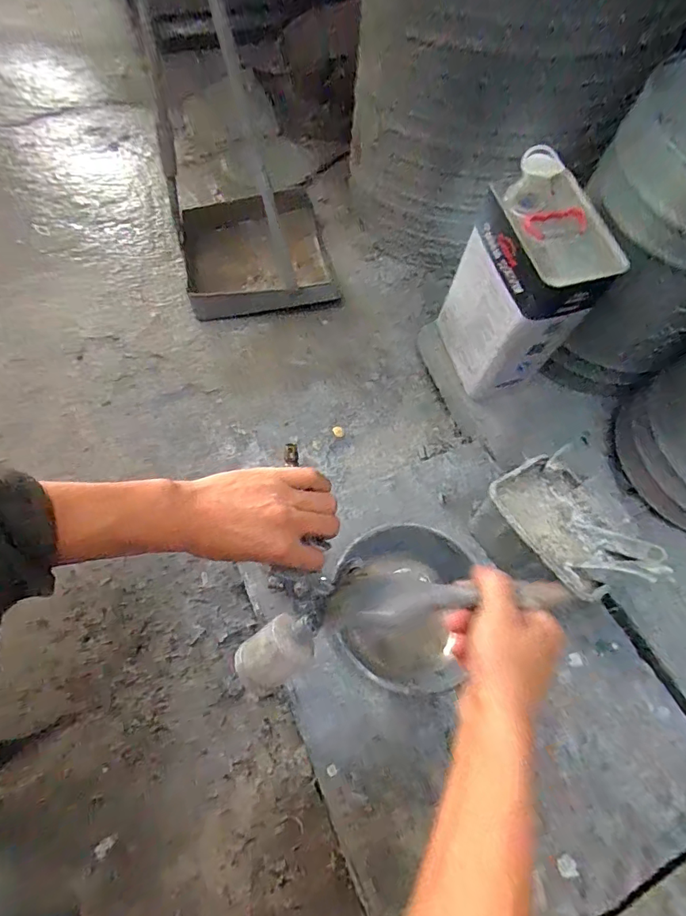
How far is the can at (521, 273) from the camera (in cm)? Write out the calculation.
Opposite edges: (590, 199), (449, 358)
Physical span ≈ 28.4 cm
Apparent span = √((590 - 449)² + (358 - 199)²) = 213 px
Focal length ≈ 450 px
Depth = focal length × physical span / apparent span = 450 × 28.4 / 213 = 60.0 cm
